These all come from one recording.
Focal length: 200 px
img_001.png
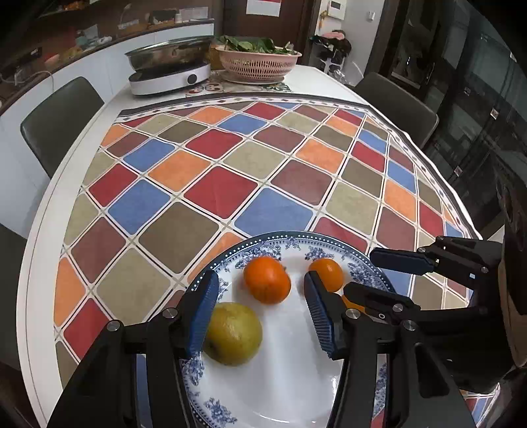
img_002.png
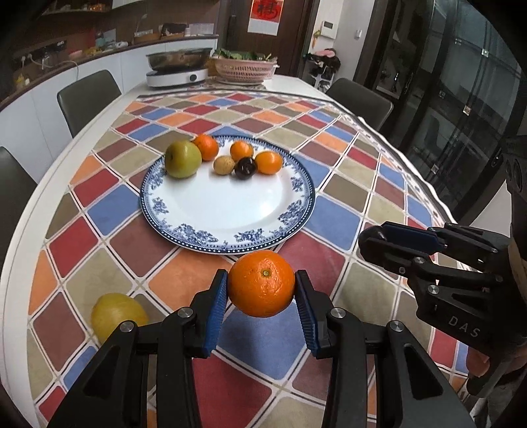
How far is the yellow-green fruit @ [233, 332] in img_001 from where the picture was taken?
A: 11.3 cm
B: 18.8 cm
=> A
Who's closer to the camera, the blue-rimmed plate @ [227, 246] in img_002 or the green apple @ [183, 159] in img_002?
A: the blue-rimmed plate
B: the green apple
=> A
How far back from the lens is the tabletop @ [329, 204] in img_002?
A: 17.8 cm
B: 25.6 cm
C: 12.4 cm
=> B
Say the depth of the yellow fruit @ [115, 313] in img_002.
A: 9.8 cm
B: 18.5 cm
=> A
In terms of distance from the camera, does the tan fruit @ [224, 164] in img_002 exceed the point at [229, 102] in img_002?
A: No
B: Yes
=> A
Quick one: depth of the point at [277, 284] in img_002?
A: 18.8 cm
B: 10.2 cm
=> B
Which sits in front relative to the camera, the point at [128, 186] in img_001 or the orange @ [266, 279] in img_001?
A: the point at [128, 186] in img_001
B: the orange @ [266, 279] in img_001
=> B
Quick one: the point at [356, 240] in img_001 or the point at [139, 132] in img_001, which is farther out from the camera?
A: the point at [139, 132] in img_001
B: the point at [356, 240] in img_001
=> A
